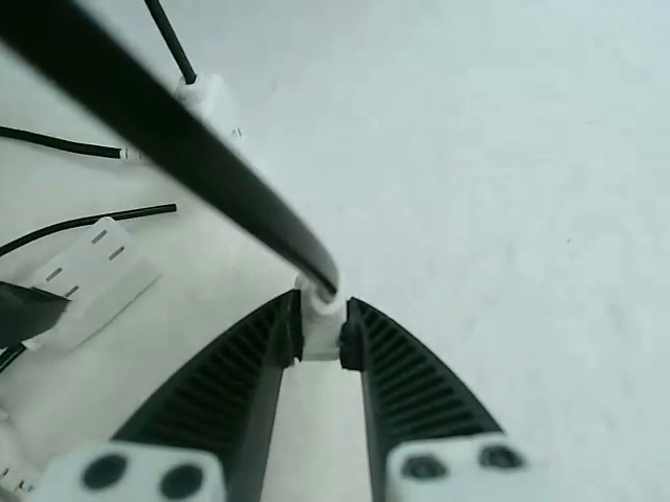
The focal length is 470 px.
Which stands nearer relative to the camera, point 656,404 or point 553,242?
point 656,404

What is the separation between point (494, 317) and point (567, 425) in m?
0.044

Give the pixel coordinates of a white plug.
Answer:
(319, 337)

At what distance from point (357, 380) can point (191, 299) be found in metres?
0.078

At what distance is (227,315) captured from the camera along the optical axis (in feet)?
0.648

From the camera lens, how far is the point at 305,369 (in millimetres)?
184

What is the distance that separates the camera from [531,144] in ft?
0.744

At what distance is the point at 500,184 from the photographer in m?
0.217

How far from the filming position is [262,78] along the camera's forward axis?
265 millimetres

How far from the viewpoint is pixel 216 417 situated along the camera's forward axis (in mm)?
88

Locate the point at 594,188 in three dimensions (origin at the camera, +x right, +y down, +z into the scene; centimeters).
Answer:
(11.7, -2.5, 21.2)

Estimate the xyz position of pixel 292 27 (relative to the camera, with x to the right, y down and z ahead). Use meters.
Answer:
(-0.022, -0.129, 0.284)

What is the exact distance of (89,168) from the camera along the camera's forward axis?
0.805 feet

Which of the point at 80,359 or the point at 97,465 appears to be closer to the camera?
the point at 97,465

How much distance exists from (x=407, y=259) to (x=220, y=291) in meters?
0.081

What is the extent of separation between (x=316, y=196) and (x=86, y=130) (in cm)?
13.6

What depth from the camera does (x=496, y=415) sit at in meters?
0.170

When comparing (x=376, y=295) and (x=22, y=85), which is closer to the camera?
(x=376, y=295)
